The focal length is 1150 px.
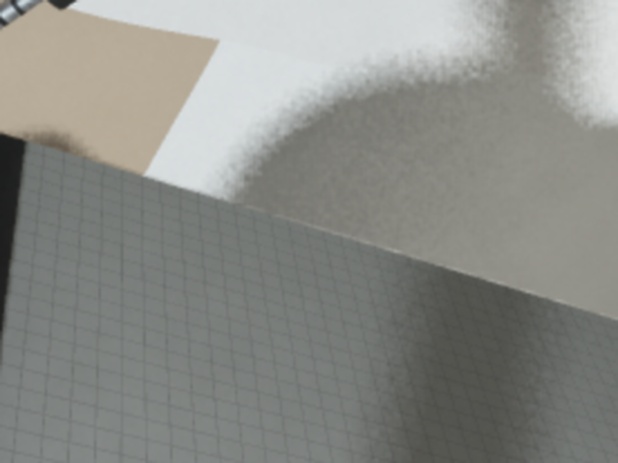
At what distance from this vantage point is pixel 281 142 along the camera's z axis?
20.8 cm

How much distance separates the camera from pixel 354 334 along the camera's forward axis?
0.754 metres

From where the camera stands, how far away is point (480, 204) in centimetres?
22.3

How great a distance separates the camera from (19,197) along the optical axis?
0.701 meters

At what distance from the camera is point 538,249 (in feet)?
0.762

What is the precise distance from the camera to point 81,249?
69.2 cm
